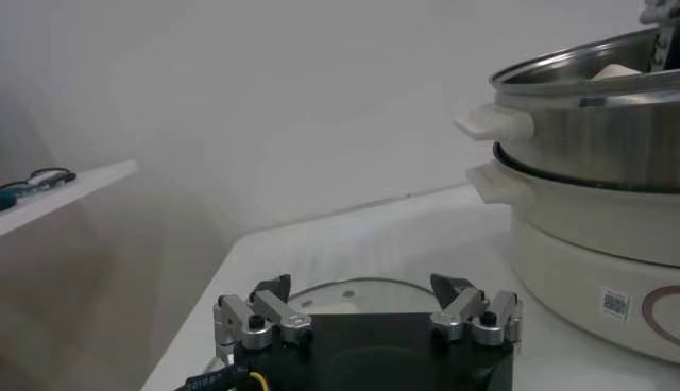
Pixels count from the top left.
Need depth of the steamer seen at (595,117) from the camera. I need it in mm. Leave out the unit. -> 229
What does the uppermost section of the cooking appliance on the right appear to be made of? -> Shiny metal, possibly stainless steel
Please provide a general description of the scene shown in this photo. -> A gripper with two jaws extends over a white tabletop, with a round, clear lid-like object partly visible behind it. On the right stands a cooking appliance with a cream base and a silver upper section, and on the left a white shelf holds a few dark items. A plain, pale wall fills the background.
